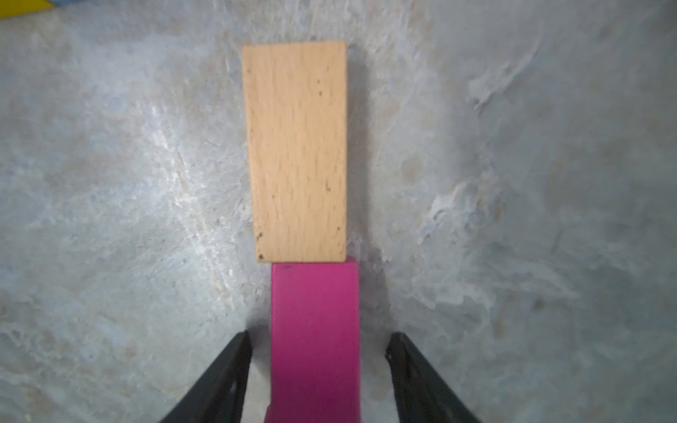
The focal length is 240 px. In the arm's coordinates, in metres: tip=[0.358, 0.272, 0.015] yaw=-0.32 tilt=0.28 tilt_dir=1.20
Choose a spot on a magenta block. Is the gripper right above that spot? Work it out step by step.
Magenta block: pixel (315, 337)
Going straight down, the gripper lands at: (325, 346)
Gap right in the picture ≈ -0.004 m
Gap up in the picture ≈ 0.015 m
Picture right, in the arm's axes = (cos(yaw), sin(yaw)) = (cos(-0.32), sin(-0.32)) = (0.949, -0.315)
Picture up, in the arm's axes = (-sin(yaw), cos(yaw)) = (0.315, 0.949)
Move = gap right × picture right + gap up × picture up = -0.004 × (0.949, -0.315) + 0.015 × (0.315, 0.949) = (0.001, 0.015) m
Target = tip + move = (0.358, 0.272) + (0.001, 0.015) = (0.359, 0.287) m
Length of the move = √(0.001² + 0.015²) = 0.015 m
Lined up (within 0.02 m)? 0.015 < 0.02, so yes
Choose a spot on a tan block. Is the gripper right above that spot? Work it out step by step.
Tan block: pixel (296, 149)
Going straight down, the gripper lands at: (325, 346)
Gap right in the picture ≈ -0.010 m
Gap up in the picture ≈ 0.071 m
Picture right, in the arm's axes = (cos(yaw), sin(yaw)) = (cos(-0.32), sin(-0.32)) = (0.949, -0.315)
Picture up, in the arm's axes = (-sin(yaw), cos(yaw)) = (0.315, 0.949)
Move = gap right × picture right + gap up × picture up = -0.010 × (0.949, -0.315) + 0.071 × (0.315, 0.949) = (0.013, 0.071) m
Target = tip + move = (0.358, 0.272) + (0.013, 0.071) = (0.371, 0.343) m
Length of the move = √(0.013² + 0.071²) = 0.072 m
Lined up (within 0.02 m)? 0.072 ≥ 0.02, so no
